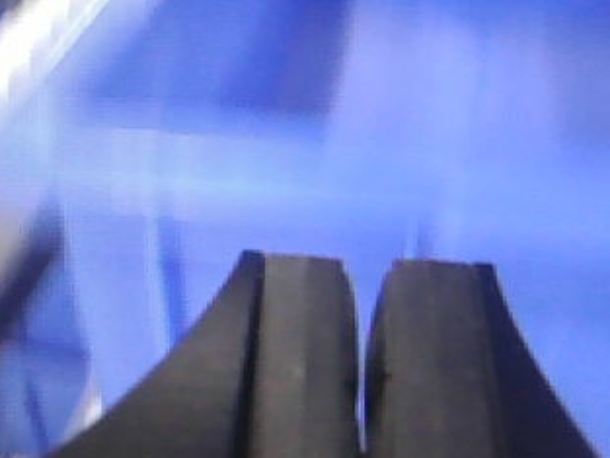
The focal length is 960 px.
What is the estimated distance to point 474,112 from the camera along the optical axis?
1.843ft

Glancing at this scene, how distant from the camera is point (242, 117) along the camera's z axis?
48.9cm

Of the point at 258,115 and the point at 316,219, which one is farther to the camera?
the point at 258,115

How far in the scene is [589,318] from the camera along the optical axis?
0.253 meters

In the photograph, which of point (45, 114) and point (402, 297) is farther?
point (45, 114)

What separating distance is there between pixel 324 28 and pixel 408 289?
55.6 cm

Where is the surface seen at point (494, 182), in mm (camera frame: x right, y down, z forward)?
(45, -11, 230)

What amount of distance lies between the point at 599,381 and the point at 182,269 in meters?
0.118

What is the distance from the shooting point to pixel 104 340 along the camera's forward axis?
0.283m

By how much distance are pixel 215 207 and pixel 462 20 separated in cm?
45.7

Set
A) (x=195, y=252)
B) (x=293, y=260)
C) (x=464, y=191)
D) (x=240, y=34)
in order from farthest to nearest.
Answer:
(x=240, y=34), (x=195, y=252), (x=464, y=191), (x=293, y=260)

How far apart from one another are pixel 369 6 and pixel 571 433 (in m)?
0.609

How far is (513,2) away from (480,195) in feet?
1.540

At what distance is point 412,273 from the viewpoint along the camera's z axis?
107 mm

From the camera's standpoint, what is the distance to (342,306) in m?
0.105

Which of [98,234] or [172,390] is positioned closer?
[172,390]

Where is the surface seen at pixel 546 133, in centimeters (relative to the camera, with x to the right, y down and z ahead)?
(13.8, -5.4, 54.4)

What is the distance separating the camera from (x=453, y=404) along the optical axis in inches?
3.50

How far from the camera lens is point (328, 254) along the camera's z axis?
25.0cm

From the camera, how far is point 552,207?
22.9cm

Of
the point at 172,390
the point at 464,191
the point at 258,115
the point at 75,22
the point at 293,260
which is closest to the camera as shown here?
the point at 172,390

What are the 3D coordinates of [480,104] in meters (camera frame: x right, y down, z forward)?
(0.105, -0.074, 0.569)

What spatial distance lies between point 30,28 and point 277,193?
47.0cm
